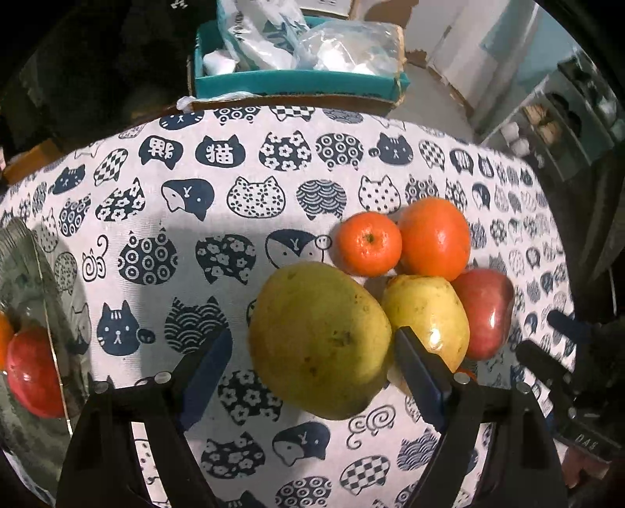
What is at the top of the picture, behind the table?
A teal box holding plastic bags
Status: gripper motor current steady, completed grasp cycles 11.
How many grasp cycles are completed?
11 cycles
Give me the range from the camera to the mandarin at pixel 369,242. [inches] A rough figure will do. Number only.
5
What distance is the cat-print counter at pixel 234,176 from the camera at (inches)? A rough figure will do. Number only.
6
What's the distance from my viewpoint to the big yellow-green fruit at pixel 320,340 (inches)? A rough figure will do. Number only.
4
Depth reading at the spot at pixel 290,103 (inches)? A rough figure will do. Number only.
12
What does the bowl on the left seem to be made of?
It seems to be made of clear glass or plastic.
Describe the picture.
A gripper reaches toward a group of fruit on a table covered with a cat-patterned cloth, with a see-through bowl on the left and a teal box behind.
